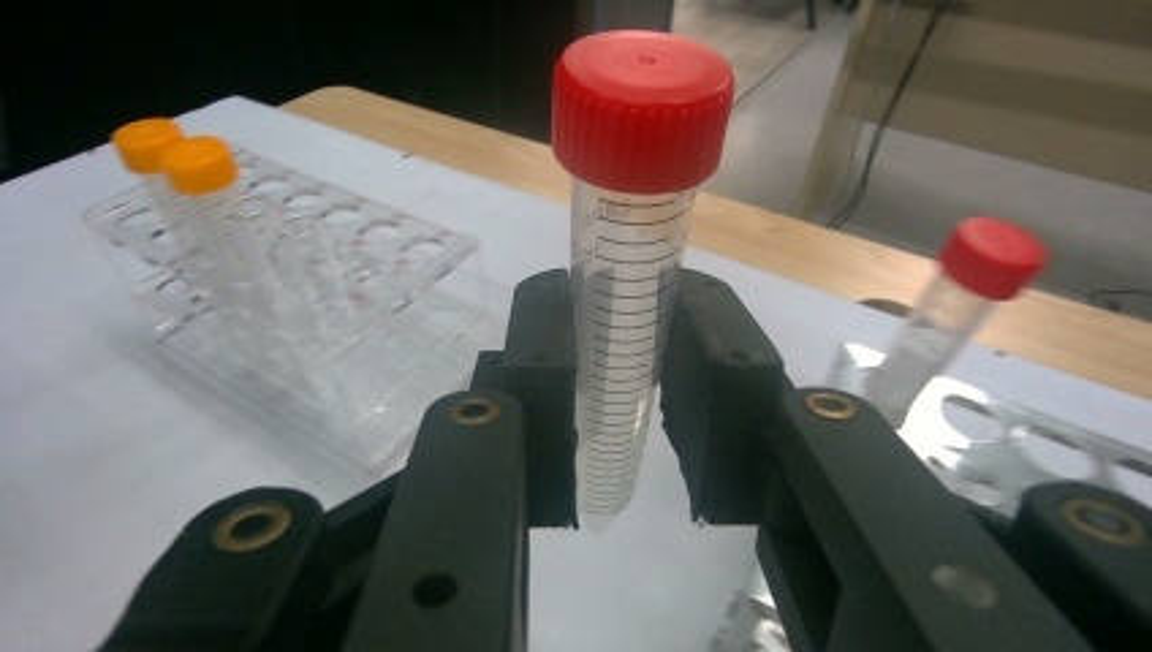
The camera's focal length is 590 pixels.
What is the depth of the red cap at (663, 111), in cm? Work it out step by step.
Actual span ≈ 1.8 cm
Endpoints: (552, 111), (729, 111)
Span in the image = 729 - 552 = 177 px
Distance = focal length · actual span / span in the image = 590 · 1.8 / 177 = 6.0 cm
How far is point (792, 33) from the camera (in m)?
2.899
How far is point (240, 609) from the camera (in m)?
0.047
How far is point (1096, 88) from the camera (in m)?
1.092
